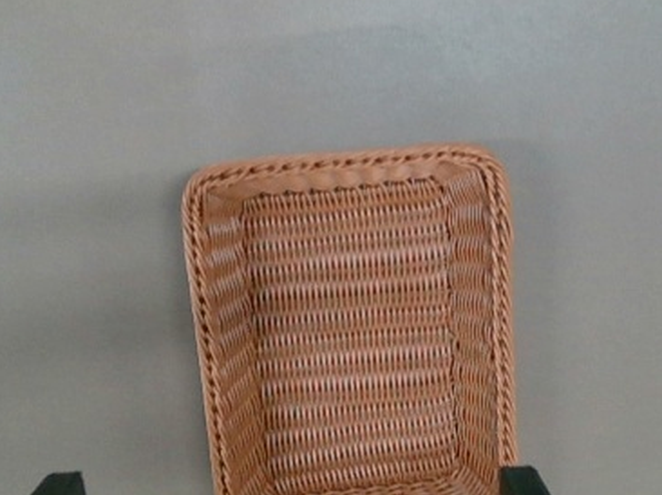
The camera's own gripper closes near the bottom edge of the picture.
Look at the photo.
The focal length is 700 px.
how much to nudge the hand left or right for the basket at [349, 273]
2.2 cm right

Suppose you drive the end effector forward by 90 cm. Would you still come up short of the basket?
nope

